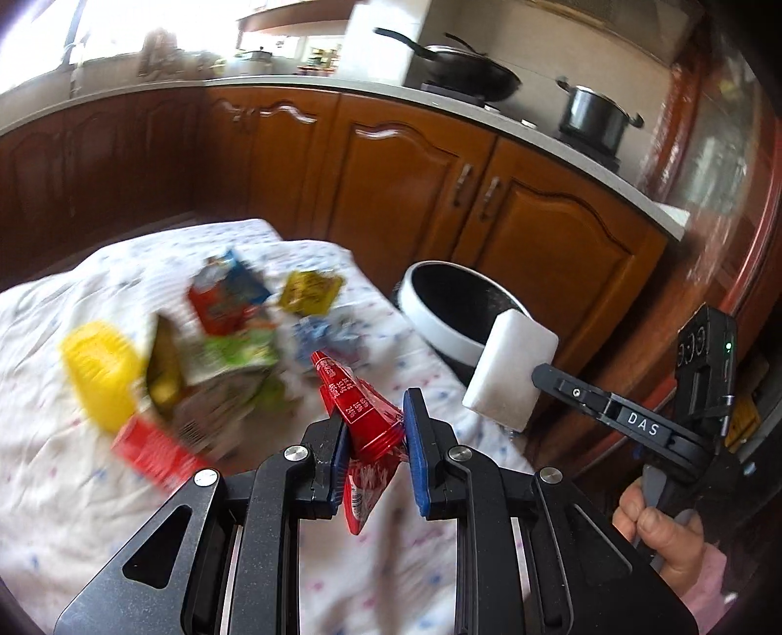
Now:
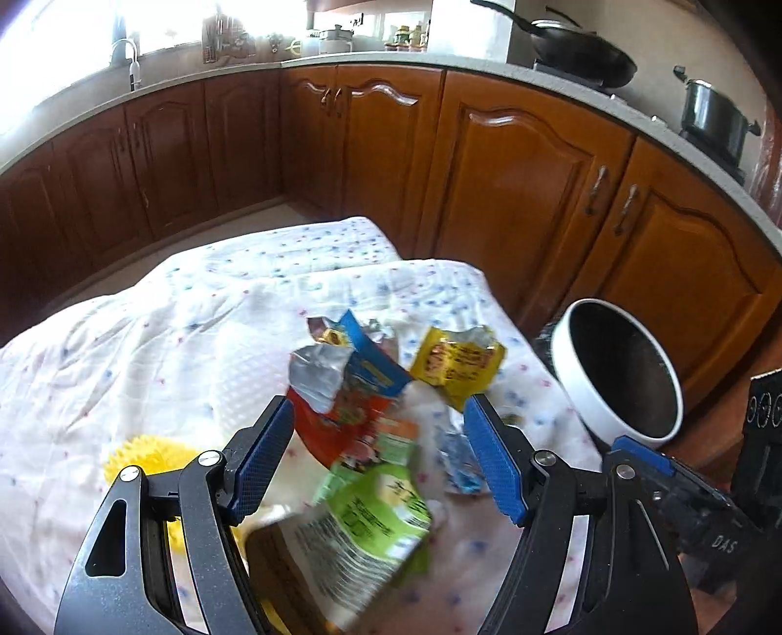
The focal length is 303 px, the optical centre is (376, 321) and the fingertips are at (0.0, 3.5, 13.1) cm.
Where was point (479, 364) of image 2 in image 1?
[322, 289]
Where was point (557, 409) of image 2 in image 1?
[399, 329]
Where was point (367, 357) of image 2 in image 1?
[238, 273]
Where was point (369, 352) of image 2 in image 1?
[240, 270]
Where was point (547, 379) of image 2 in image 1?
[390, 311]
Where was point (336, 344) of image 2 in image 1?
[218, 266]
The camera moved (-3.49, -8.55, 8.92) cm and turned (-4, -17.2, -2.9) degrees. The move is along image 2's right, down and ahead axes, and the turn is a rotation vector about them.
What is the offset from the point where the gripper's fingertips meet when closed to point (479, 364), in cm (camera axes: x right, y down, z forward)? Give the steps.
Same point in image 1: (322, 289)
Lens distortion: small
Corrected for the turn = (322, 289) rotated by (4, 17.2, 2.9) degrees = (416, 267)
Disparity in y = 267 - 364 = -97 px
Pixels from centre = 267 - 321 = -54 px
Depth = (focal length * move down - pixels from centre * move ahead) / disparity = (303 * (-8.55) - (-54) * 8.92) / (-97) = (-2590.65 - (-481.68)) / (-97) = -2108.97 / (-97) = 21.7 cm
Right of the camera: about 7.8 cm
Down from the camera: about 3.3 cm
Offset = (right, down, depth) - fingertips = (7.8, 3.3, 21.7) - (0.0, 3.5, 13.1) = (7.8, -0.2, 8.6) cm
Is that point where the fingertips would close? no
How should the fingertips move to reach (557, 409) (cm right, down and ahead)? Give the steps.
Same point in image 1: (399, 329)
Lens distortion: too large to triangulate
Estimated depth: about 21.8 cm
Right of the camera: about 15.5 cm
Down from the camera: about 7.5 cm
Offset = (right, down, depth) - fingertips = (15.5, 7.5, 21.8) - (0.0, 3.5, 13.1) = (15.5, 4.0, 8.7) cm
Is that point where the fingertips would close? no
